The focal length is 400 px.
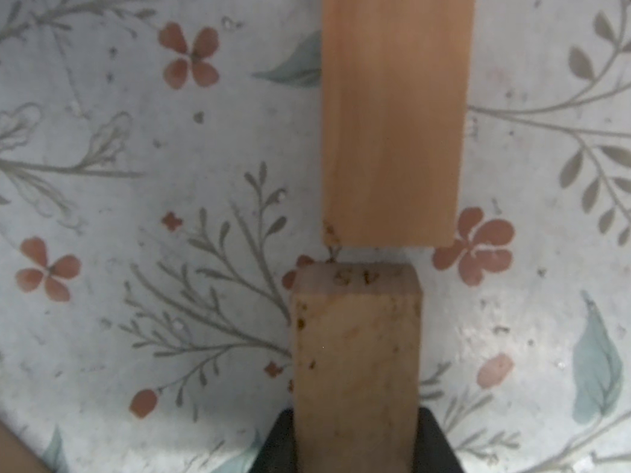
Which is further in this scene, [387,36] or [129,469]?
[129,469]

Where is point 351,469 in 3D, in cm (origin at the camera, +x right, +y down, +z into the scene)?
(0.8, 4.4, 8.7)

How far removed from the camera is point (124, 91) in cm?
8.0

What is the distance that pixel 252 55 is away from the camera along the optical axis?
7.5cm

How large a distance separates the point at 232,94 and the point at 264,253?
0.102 ft

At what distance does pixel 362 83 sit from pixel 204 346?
0.213ft

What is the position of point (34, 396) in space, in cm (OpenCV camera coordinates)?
(-6.5, 3.4, 10.4)

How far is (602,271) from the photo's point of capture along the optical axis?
8.2cm

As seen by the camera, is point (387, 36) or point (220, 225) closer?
point (387, 36)

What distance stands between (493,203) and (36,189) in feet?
0.308

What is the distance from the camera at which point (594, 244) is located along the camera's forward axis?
0.265 feet

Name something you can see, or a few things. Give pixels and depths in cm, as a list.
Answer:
- plain tan block [355, 372]: 8.1 cm

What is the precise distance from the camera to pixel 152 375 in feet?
0.327

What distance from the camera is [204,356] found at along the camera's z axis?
0.318ft

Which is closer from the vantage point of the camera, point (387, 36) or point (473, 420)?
point (387, 36)

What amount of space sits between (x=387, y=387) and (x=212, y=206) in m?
0.049

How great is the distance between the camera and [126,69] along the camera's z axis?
3.10 inches

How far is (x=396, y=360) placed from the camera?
0.261ft
